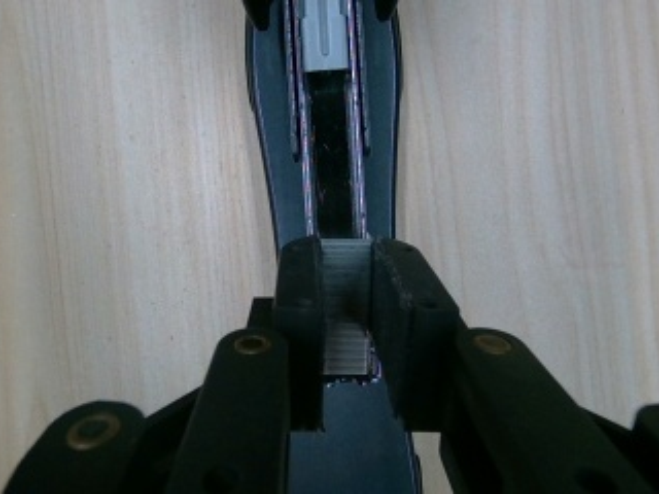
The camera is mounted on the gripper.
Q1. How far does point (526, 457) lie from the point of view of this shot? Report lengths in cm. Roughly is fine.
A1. 5 cm

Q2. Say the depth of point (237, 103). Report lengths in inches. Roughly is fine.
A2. 6 in

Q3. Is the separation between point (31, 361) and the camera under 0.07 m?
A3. no

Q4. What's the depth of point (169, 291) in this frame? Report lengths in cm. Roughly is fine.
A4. 17 cm

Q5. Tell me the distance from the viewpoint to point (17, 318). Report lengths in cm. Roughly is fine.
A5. 17 cm

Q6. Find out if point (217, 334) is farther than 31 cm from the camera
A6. no

